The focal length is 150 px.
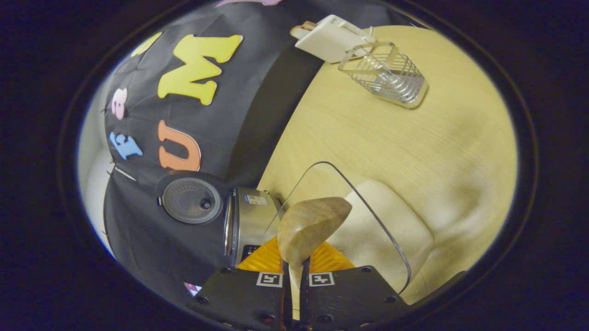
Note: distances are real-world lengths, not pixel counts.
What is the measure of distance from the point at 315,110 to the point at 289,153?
0.642 feet

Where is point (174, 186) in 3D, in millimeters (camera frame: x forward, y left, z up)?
(356, 356, -25)

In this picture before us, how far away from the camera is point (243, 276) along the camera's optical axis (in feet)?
0.228

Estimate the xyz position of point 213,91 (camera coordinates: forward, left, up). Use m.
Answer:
(0.420, 0.295, 0.376)

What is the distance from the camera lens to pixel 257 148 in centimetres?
66.6

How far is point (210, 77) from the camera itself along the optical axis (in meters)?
0.369

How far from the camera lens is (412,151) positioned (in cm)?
17.8

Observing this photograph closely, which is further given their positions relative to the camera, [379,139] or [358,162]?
[358,162]

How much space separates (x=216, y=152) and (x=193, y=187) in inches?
11.23

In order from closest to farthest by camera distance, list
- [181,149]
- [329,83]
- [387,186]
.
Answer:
[387,186] < [329,83] < [181,149]

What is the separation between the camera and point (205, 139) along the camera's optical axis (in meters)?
0.574

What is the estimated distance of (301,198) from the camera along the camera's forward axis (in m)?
0.404

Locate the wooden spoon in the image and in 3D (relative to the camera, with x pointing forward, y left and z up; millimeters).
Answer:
[311, 227], at (88, -12, -33)

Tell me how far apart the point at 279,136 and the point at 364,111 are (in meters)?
0.432

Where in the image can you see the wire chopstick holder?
[386, 76]

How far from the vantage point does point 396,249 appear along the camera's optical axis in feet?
0.480

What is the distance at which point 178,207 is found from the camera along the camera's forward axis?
1.341ft

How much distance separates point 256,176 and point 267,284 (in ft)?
2.520

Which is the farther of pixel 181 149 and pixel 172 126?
pixel 181 149
